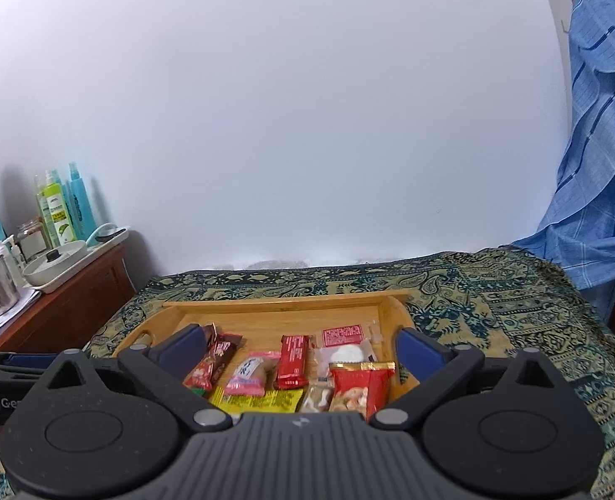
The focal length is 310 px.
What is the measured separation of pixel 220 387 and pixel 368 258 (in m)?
0.417

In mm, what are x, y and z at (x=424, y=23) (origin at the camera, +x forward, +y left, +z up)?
(432, -217, 416)

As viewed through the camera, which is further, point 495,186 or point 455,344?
point 495,186

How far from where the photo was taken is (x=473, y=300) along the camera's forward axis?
0.400 metres

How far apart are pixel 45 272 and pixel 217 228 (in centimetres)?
38.2

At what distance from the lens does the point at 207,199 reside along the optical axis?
63.3cm

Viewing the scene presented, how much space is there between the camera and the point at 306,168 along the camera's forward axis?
0.582 metres

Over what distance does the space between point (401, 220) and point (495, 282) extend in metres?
0.229

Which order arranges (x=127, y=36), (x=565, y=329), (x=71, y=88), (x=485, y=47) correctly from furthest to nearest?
(x=71, y=88), (x=127, y=36), (x=485, y=47), (x=565, y=329)

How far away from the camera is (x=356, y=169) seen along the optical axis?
571mm

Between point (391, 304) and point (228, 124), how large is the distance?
17.56 inches

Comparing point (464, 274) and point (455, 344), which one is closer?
point (455, 344)

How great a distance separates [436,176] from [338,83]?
0.253 m

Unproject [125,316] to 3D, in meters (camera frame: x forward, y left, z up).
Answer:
(0.522, 0.353, -0.129)

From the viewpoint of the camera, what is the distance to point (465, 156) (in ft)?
1.735

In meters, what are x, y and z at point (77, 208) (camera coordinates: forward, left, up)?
(0.605, 0.559, 0.103)

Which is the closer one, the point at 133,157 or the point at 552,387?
the point at 552,387

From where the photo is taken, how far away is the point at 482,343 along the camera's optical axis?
31.7 cm

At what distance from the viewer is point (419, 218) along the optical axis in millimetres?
591

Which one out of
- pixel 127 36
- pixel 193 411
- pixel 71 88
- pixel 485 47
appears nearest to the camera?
pixel 193 411

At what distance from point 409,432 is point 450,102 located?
0.590 m

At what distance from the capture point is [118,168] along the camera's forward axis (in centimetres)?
62.8

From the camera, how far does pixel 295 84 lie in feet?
1.696
